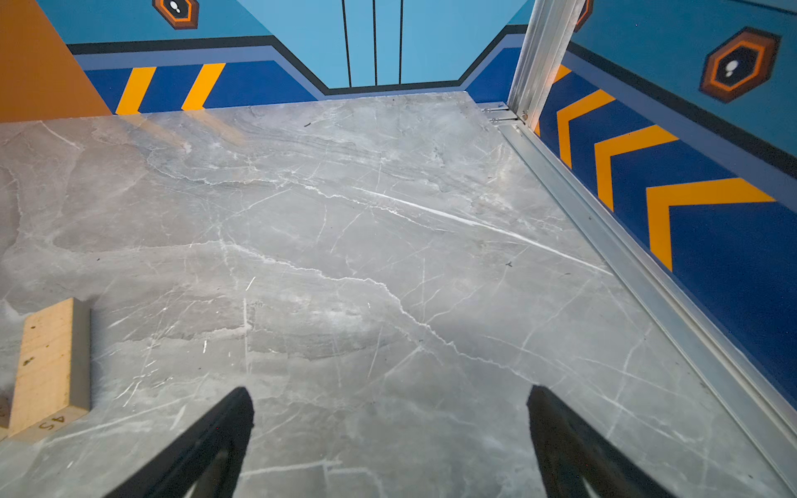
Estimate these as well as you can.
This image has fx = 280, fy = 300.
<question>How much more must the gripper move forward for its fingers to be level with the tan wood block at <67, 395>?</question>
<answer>3.9 cm</answer>
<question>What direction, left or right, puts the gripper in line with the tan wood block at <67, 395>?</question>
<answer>Left</answer>
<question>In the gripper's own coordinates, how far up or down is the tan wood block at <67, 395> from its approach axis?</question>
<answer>Down by 4.9 cm</answer>
